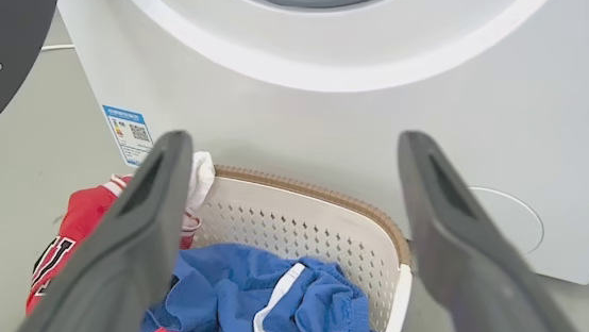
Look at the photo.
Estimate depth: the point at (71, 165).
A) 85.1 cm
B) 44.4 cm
A
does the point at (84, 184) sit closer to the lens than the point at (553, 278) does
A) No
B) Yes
A
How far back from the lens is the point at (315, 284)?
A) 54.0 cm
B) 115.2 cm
A
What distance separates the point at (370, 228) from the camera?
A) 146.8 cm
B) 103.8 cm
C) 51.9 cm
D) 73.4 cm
C
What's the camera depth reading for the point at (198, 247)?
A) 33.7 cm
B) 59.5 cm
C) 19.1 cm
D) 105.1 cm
B
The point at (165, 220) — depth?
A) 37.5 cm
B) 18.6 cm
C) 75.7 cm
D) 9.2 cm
D
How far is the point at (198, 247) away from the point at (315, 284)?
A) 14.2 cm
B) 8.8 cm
A
